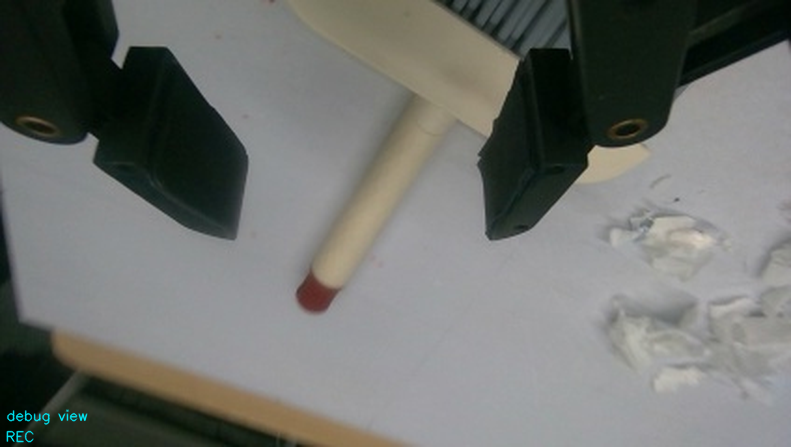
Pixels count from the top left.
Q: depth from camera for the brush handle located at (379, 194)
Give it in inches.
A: 8.0
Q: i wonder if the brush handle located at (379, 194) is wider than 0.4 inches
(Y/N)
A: Y.
